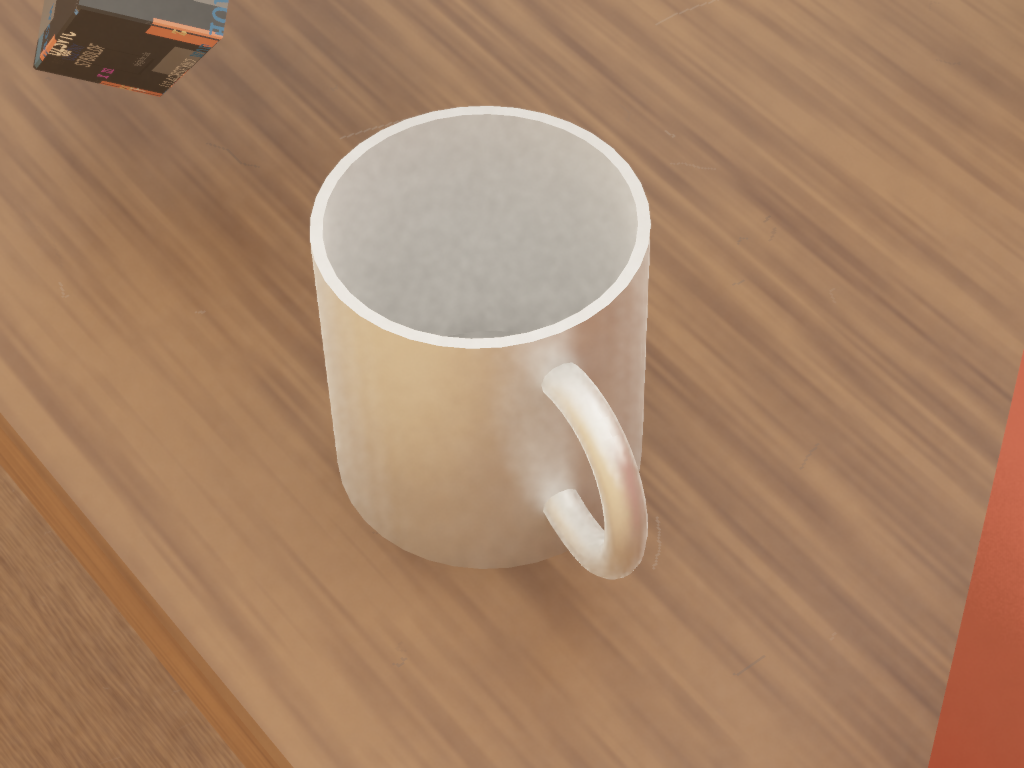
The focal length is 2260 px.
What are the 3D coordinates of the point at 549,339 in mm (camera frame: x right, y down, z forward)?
(9, -10, 513)

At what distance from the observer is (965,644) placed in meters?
0.38

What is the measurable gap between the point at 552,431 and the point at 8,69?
0.848 feet

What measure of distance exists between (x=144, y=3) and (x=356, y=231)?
0.09 metres

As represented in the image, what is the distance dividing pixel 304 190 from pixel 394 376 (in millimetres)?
154

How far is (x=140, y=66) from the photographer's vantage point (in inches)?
25.19

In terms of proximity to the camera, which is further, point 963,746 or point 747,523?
point 747,523

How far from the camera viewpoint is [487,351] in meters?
0.51

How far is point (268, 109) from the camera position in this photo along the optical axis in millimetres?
689

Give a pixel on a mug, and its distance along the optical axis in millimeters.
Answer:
[488,408], 527 millimeters

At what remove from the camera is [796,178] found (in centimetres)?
66.5

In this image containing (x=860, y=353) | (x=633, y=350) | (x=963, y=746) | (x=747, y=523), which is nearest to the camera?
(x=963, y=746)

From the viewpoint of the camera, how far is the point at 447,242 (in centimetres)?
59.4

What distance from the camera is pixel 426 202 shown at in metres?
0.58

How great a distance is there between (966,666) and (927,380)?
0.23 m

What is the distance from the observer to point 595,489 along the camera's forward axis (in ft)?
1.86

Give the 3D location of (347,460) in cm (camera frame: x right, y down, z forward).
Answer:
(-4.2, 1.9, 57.5)
